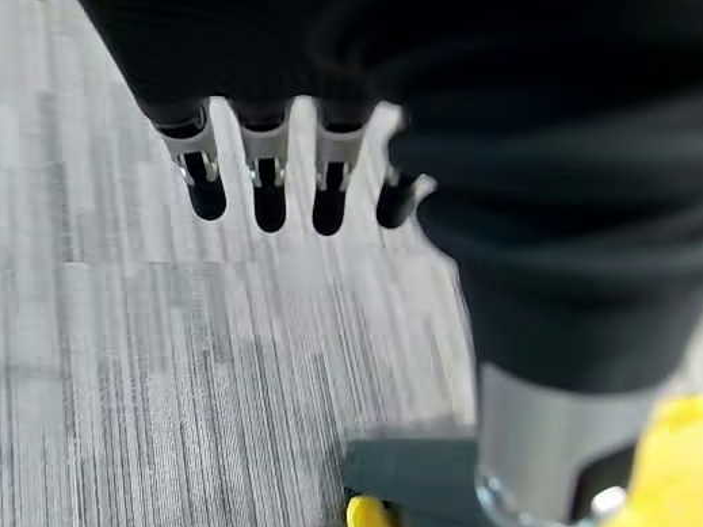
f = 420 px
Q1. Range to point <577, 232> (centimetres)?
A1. 9.5 centimetres.

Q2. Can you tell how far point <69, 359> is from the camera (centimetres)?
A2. 54.6 centimetres.

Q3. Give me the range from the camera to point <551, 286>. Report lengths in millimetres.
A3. 102 millimetres.

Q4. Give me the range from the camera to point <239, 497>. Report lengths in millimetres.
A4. 615 millimetres.

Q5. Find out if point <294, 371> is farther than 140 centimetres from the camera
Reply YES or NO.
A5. NO.

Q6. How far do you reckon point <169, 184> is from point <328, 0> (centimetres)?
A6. 70.8 centimetres.

